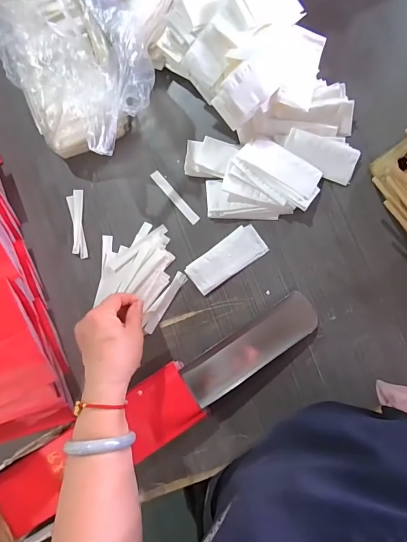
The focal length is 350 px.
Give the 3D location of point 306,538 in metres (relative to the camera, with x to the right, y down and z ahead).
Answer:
(0.067, 0.171, 0.228)

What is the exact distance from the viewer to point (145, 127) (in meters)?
0.494

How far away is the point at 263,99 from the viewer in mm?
402

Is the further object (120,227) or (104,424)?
(120,227)

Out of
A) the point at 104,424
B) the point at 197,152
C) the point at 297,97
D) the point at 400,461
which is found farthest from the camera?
the point at 197,152

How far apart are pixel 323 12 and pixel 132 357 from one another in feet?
1.724

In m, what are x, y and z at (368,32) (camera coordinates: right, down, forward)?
(0.227, -0.326, 0.453)

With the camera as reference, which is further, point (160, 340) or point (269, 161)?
point (160, 340)

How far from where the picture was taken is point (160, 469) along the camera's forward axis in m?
0.477

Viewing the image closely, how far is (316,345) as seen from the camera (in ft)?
1.481

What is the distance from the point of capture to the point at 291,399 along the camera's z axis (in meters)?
0.449

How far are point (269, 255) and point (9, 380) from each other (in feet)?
1.234

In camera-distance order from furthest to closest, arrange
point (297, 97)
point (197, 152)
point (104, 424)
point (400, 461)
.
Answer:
1. point (197, 152)
2. point (297, 97)
3. point (104, 424)
4. point (400, 461)

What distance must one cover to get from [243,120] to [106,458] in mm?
395

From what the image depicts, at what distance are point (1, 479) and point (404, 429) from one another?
47.8 cm

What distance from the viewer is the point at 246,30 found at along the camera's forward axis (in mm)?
396

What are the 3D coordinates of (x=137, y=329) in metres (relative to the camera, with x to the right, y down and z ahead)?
(-0.075, 0.066, 0.414)

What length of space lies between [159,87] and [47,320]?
35.9 cm

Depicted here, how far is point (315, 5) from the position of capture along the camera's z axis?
471 millimetres

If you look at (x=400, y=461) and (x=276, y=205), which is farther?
(x=276, y=205)

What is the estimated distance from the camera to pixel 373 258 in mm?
440

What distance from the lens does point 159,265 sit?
477mm

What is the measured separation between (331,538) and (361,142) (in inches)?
16.74
